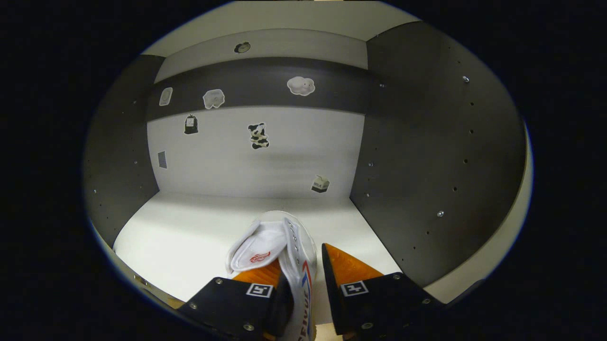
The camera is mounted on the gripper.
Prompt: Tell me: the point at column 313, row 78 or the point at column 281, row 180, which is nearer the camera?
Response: The point at column 313, row 78

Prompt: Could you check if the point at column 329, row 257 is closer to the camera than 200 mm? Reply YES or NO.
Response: YES

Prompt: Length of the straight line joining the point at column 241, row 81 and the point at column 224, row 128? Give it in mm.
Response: 105 mm

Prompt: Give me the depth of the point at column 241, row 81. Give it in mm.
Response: 206 mm

